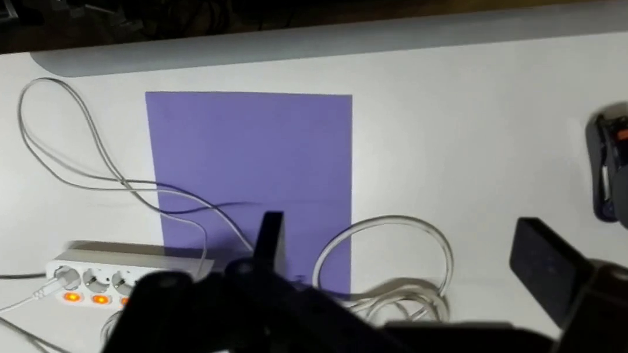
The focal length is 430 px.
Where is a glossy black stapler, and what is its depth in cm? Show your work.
Position in the image: (623, 196)
Edges: (614, 118), (625, 227)
Size in the image = √((625 − 614)² + (227 − 118)²) = 110 px
True size ≈ 12.2 cm
Depth = focal length × true size / size in the image = 430 × 12.2 / 110 = 47.7 cm
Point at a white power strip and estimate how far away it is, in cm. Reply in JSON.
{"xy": [110, 264], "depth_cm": 56.2}
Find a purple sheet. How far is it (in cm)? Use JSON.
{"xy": [252, 149], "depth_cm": 54.7}
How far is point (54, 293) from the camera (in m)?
0.635
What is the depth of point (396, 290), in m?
0.579
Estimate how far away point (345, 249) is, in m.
0.575
